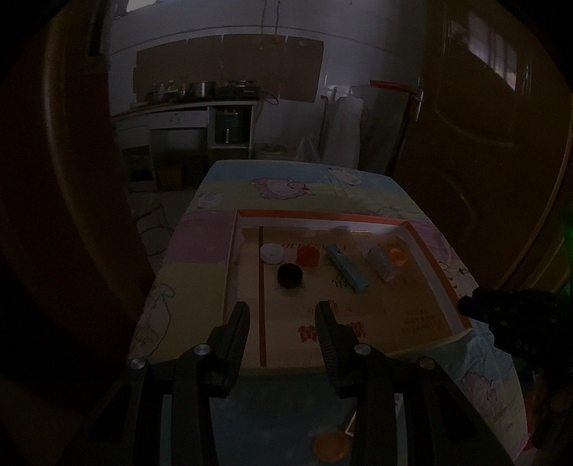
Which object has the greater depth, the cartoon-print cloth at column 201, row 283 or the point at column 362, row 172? point at column 362, row 172
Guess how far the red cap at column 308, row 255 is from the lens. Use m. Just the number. 0.283
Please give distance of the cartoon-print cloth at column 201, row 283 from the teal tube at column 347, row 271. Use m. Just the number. 0.180
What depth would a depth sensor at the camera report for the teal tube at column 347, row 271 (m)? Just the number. 0.269
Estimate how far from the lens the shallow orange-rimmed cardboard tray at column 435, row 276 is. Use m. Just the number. 0.277
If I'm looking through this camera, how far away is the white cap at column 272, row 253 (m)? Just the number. 0.282
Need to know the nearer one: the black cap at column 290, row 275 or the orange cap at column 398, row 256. black cap
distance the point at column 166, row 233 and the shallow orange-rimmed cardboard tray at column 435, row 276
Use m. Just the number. 1.405
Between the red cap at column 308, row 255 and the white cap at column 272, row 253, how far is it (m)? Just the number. 0.046
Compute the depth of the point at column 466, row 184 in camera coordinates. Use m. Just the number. 0.542
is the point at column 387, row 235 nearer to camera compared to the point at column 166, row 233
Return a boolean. true
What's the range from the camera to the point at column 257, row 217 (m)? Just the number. 0.330
